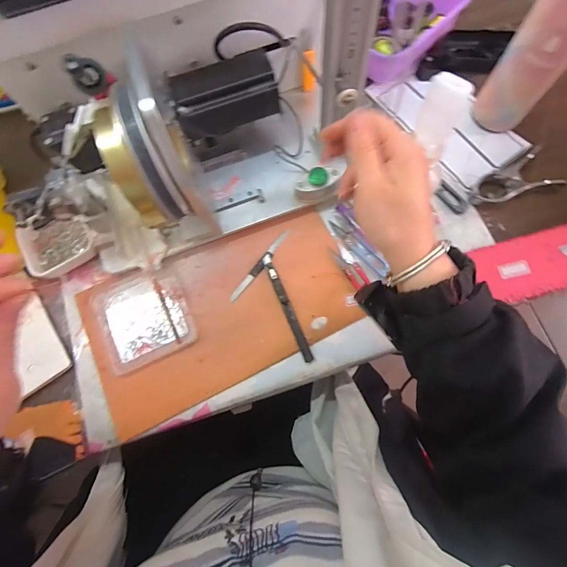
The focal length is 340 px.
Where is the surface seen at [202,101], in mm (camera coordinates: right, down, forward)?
(-86, -193, 359)

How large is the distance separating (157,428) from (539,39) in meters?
0.581

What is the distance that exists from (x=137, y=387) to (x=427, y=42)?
0.584 meters

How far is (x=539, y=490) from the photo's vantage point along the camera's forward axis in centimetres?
23.1

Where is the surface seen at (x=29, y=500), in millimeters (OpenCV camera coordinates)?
(-190, 162, 270)

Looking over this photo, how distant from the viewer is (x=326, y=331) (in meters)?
0.410

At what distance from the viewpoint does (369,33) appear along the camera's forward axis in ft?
0.937

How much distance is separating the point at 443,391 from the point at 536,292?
0.227 metres

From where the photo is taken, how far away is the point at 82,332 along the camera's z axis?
0.430 meters

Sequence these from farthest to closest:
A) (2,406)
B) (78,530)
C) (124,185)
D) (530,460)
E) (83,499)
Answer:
1. (83,499)
2. (78,530)
3. (124,185)
4. (530,460)
5. (2,406)

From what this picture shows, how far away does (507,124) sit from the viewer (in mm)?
445

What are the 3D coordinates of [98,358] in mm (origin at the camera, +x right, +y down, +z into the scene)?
(-217, 88, 416)

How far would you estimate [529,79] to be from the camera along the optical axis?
1.223 feet

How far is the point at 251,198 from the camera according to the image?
1.418ft

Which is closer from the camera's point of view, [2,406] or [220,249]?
[2,406]

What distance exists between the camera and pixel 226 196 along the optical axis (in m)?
0.431

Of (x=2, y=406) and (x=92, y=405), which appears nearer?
(x=2, y=406)

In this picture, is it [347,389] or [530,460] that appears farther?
[347,389]

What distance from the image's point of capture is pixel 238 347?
41.3 centimetres

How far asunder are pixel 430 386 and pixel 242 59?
1.218ft

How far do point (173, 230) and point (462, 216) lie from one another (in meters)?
0.365

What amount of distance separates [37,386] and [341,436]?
34.9 cm

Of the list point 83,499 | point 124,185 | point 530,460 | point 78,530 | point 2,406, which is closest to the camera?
point 2,406
